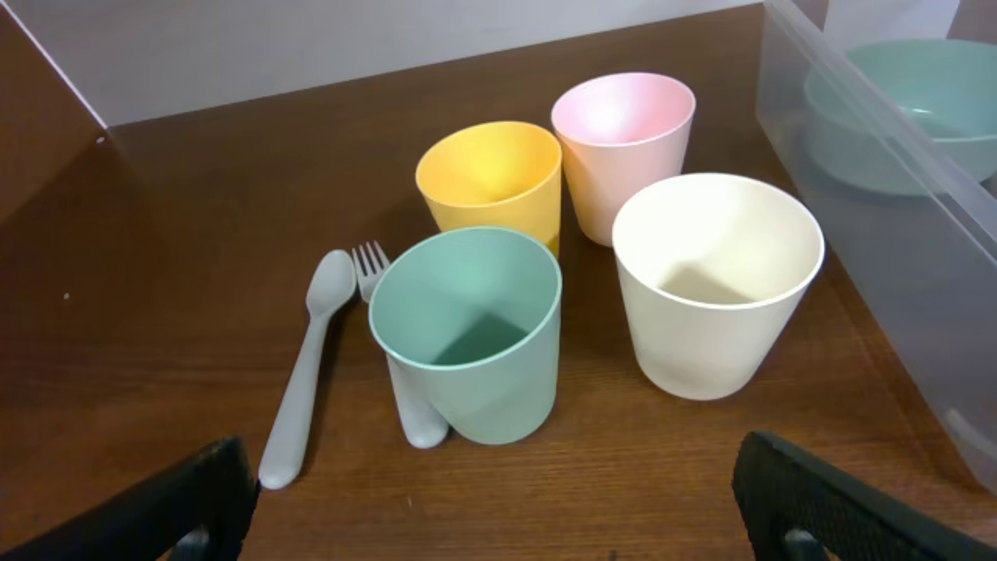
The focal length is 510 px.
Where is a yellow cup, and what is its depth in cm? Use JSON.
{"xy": [489, 169], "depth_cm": 29.8}
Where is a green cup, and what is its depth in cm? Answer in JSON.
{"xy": [465, 303], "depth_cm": 25.1}
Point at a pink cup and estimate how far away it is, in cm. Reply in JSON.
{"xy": [620, 116], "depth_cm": 31.0}
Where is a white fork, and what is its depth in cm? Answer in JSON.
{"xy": [424, 423], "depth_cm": 25.2}
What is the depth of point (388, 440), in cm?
25.7
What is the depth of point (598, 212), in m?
0.296
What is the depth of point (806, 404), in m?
0.229
